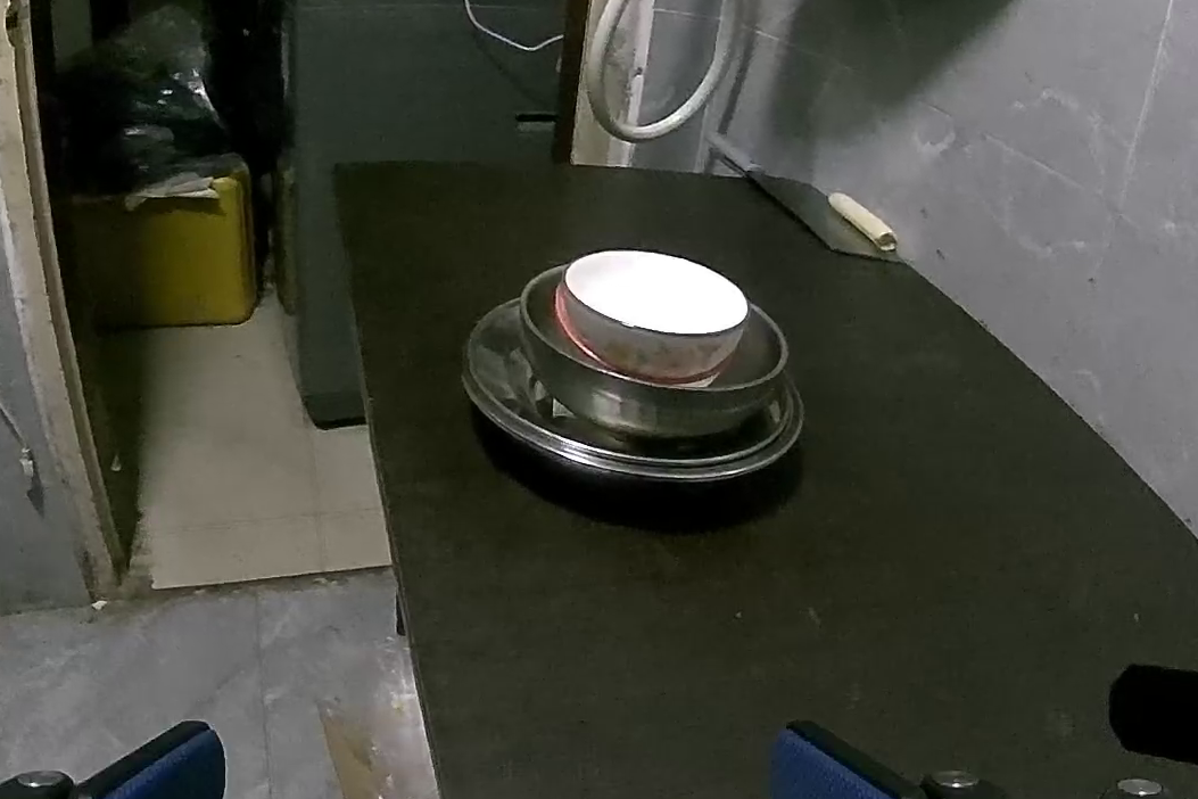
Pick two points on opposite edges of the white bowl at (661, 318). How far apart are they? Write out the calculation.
Actual size ≈ 8.3 cm
Opposite edges: (560, 294), (741, 336)
Apparent size = √((741 - 560)² + (336 - 294)²) = 186 px
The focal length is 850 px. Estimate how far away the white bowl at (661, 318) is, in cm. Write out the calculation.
Depth = focal length · actual size / apparent size = 850 · 8.3 / 186 = 37.9 cm
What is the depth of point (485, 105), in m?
1.28
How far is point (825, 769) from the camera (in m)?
0.12
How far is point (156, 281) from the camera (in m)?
1.80
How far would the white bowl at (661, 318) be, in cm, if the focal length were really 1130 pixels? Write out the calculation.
Depth = focal length · actual size / apparent size = 1130 · 8.3 / 186 = 50.4 cm
